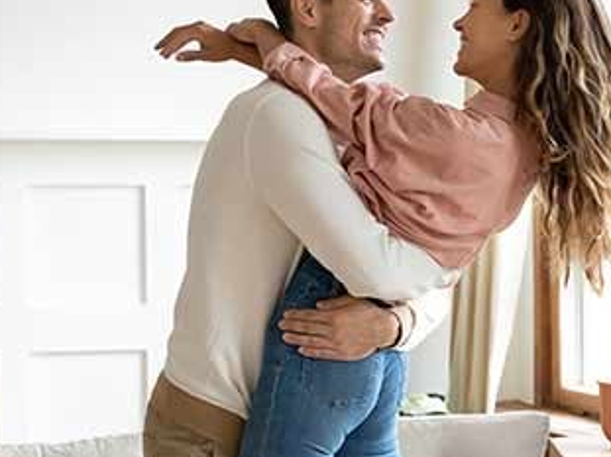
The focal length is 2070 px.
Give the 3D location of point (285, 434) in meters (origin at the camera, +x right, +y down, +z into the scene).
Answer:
(-0.03, 0.29, 2.91)

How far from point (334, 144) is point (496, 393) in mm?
3637

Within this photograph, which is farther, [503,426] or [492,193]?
[503,426]

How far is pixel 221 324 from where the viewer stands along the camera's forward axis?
9.71ft

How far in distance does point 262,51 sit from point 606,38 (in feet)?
1.66

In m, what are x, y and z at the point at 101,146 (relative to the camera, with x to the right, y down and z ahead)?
(-0.66, -0.27, 6.84)

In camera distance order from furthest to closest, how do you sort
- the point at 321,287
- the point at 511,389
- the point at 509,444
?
the point at 511,389 > the point at 509,444 > the point at 321,287

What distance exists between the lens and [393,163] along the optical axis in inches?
115

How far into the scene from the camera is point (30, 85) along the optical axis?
681 cm

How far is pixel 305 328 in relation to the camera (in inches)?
114

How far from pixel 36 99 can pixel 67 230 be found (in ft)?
1.43

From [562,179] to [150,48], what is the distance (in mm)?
4060

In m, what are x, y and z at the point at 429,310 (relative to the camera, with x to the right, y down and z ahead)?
(0.18, 0.12, 3.02)

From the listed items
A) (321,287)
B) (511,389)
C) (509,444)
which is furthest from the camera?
(511,389)

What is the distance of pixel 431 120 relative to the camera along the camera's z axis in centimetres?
291

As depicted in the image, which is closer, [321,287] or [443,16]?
[321,287]

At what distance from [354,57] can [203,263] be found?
16.1 inches

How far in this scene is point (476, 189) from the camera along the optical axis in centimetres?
294

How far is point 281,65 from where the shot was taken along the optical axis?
2961 mm

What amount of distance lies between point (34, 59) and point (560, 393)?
2.01m

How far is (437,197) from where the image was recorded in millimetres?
2940

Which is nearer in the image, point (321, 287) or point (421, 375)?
point (321, 287)

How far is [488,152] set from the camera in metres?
2.92
